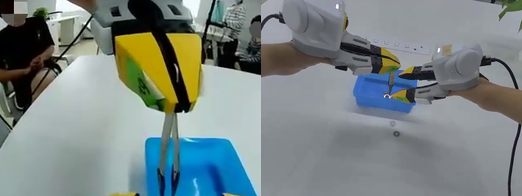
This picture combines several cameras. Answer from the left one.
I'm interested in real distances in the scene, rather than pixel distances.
pixel column 132, row 110 → pixel column 204, row 174 length	19.8 cm.
3D dist pixel column 109, row 88 to pixel column 89, row 96	6.1 cm.
pixel column 208, row 40 vs pixel column 132, row 110 nearer	Pixel column 132, row 110.
depth at pixel column 204, row 174	21.7 cm.
measured depth of pixel column 109, row 88	44.9 cm.
depth reading for pixel column 142, row 166	23.9 cm.
camera-to-pixel column 104, row 8 distance	12.2 cm.
pixel column 89, row 96 depth (from camera)	41.2 cm.
